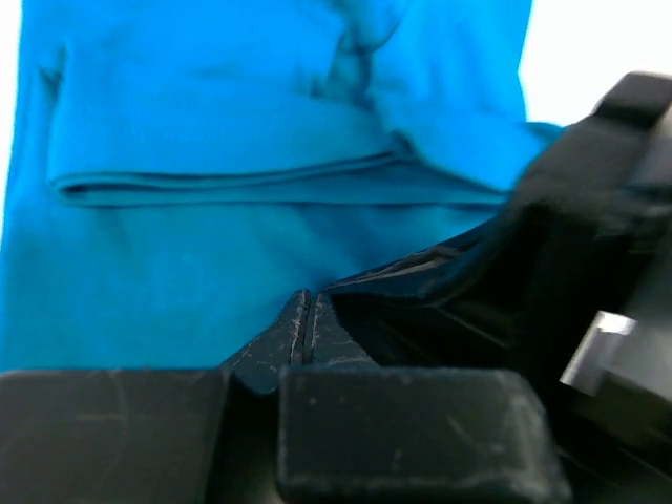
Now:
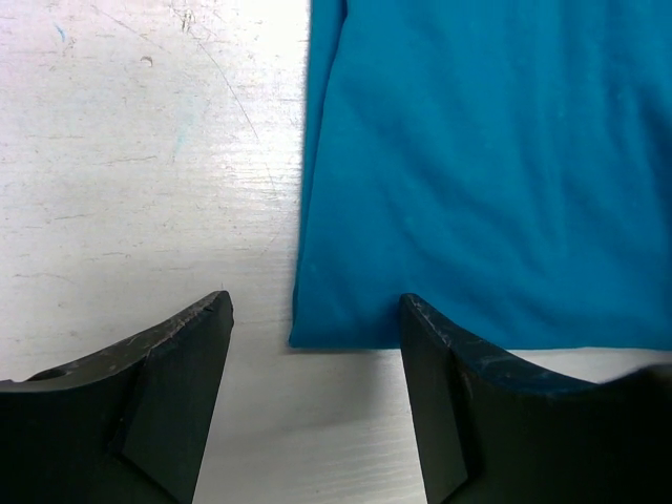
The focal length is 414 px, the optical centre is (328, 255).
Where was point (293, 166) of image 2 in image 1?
out of view
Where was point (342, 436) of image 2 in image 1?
out of view
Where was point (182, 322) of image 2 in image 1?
on the gripper
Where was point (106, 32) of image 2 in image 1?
out of view
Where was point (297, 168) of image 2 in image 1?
out of view
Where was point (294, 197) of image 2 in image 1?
out of view
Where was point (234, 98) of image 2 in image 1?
out of view
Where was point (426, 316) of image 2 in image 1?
on the gripper
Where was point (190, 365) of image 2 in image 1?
on the gripper
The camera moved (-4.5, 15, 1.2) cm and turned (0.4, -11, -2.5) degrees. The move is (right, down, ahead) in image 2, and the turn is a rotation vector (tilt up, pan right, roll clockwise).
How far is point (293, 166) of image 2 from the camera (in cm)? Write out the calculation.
In image 1: out of view, so can't triangulate
Depth by eye ≈ 15.4 cm
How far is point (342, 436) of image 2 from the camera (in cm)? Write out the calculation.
In image 1: out of view, so can't triangulate
Depth by eye ≈ 16.3 cm
